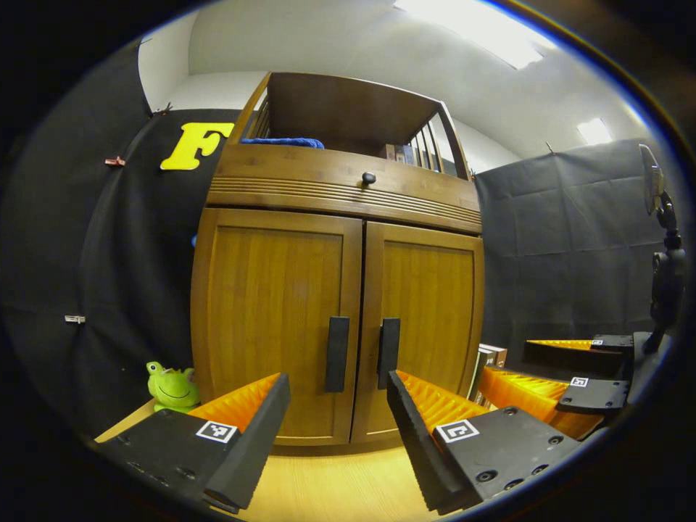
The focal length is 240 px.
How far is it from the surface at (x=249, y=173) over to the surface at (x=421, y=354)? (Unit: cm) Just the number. 49.9
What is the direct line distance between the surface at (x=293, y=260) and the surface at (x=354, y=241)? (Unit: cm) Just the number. 10.8
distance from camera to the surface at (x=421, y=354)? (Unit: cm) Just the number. 39.4
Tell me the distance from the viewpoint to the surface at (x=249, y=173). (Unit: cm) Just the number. 36.5
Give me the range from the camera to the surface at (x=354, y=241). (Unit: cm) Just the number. 39.2
